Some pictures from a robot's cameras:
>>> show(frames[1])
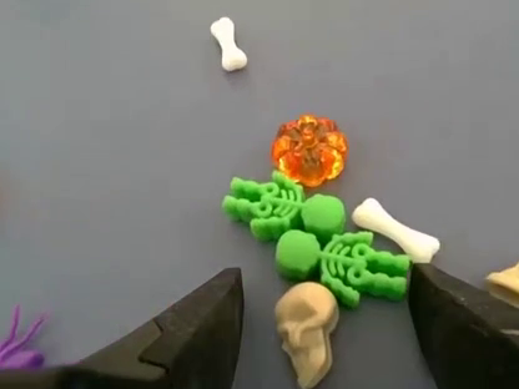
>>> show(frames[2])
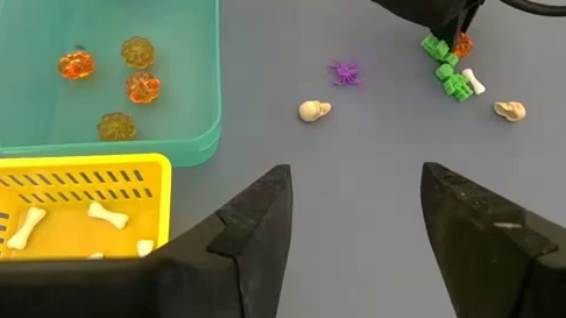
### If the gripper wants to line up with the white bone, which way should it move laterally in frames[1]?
Right.

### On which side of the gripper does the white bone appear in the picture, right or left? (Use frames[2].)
Left.

